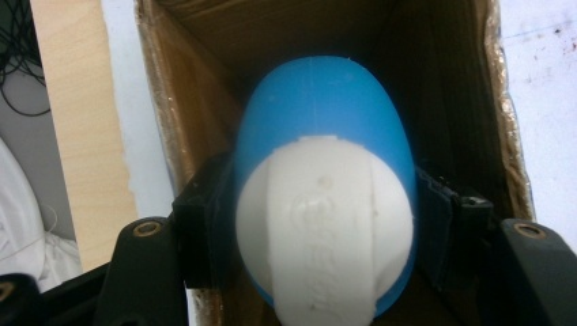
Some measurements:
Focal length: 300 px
[request] In terms of depth, which comes first from the camera: point (59, 40) or point (31, 207)?
[reply] Point (59, 40).
[request] Which of point (434, 256) and point (561, 146) is at the greater distance from the camera?
[reply] Point (561, 146).
[request] Seen from the camera, which is farther off, point (497, 232) or point (129, 204)?
[reply] Point (129, 204).
[request] Tell me how far into the scene point (68, 113) sits, measured from the camera.
[reply] 29.6 cm.
[request] what is distance between point (31, 207) and point (59, 40)
[reply] 100.0 cm.
